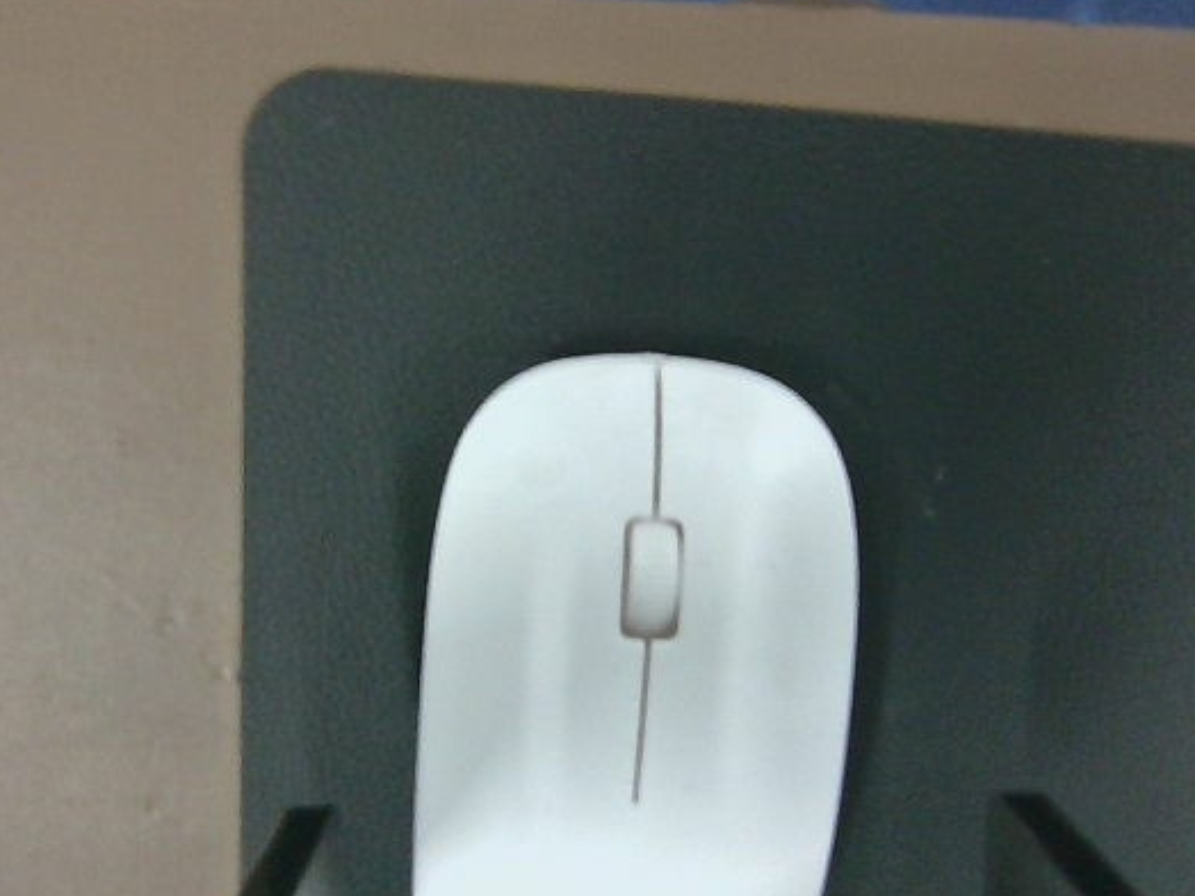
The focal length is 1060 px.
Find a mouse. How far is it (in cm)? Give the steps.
Position in the image: (644, 623)
Opposite edges: (423, 665), (851, 686)
Span in pixels = sqrt((851 - 423)^2 + (686 - 665)^2) = 429 px
Physical span ≈ 5.8 cm
Depth = focal length * physical span / span in pixels = 1060 * 5.8 / 429 = 14.3 cm
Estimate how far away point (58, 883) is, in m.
0.168
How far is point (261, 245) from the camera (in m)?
0.146
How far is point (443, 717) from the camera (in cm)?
14.1
